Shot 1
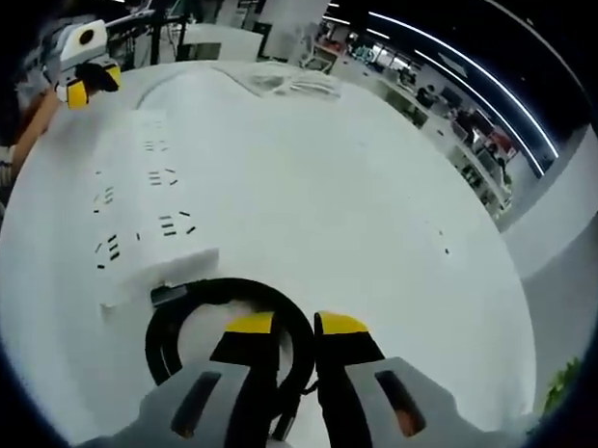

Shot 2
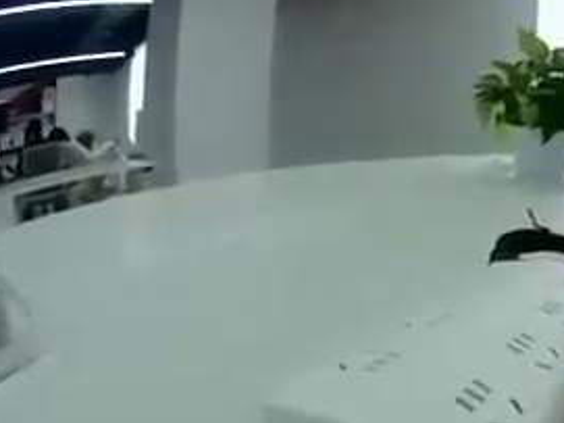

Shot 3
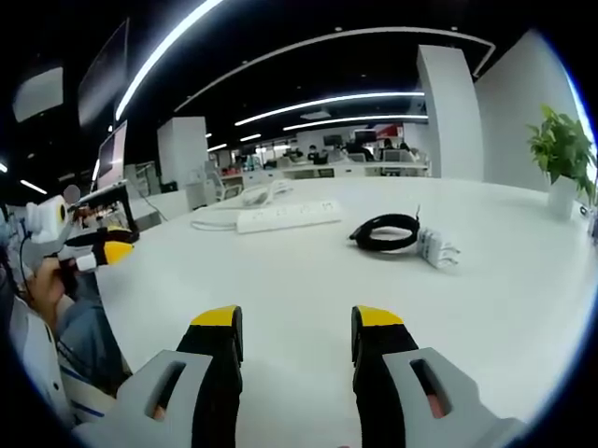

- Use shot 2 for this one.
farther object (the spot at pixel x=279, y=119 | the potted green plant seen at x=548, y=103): The spot at pixel x=279, y=119
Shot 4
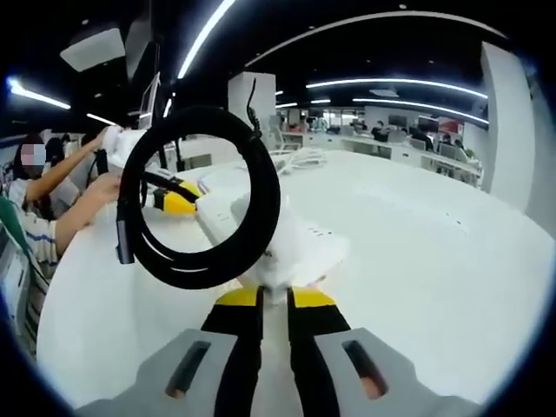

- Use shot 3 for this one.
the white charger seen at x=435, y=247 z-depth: 17.7 cm
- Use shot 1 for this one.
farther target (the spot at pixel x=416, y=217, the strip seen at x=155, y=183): The spot at pixel x=416, y=217
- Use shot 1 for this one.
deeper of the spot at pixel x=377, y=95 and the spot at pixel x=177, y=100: The spot at pixel x=377, y=95
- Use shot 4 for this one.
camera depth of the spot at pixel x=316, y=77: 426.6 cm
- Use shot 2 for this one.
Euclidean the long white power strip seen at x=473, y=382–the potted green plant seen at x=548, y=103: 87.9 cm
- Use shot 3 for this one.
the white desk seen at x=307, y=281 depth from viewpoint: 21.0 cm
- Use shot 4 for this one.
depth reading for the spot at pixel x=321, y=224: 24.3 cm
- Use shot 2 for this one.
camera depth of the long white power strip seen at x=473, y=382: 12.8 cm
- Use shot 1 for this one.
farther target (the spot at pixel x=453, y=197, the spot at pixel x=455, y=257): The spot at pixel x=453, y=197
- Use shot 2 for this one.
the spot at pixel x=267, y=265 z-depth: 38.0 cm
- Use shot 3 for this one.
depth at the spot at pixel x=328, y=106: 464.4 cm
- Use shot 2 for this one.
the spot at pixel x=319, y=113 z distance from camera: 348.7 cm
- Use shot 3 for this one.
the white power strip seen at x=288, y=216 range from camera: 37.9 cm
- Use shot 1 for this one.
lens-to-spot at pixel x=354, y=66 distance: 203.0 cm
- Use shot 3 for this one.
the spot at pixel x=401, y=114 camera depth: 424.3 cm
